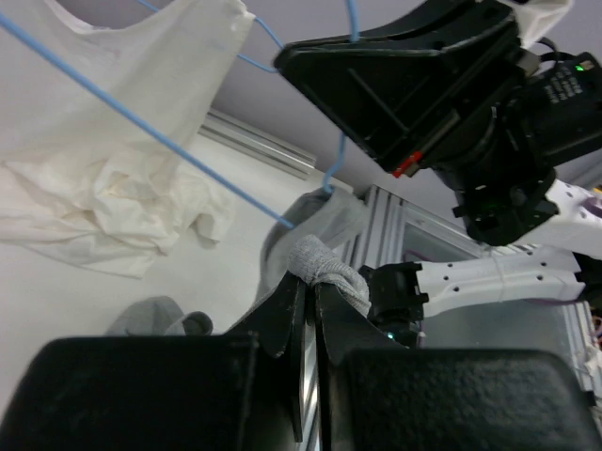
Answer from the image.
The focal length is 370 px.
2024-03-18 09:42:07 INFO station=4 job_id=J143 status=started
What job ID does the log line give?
The log line gives the job ID J143.
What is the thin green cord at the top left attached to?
The cord is blue, not green.
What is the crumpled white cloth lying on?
The crumpled white cloth is lying on a white surface.
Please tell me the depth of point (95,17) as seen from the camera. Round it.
That's 67 cm.
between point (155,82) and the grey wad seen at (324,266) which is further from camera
Looks like point (155,82).
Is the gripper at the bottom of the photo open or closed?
Closed, or nearly so.
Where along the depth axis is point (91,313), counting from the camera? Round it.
The depth is 47 cm.
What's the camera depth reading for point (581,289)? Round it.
About 45 cm from the camera.
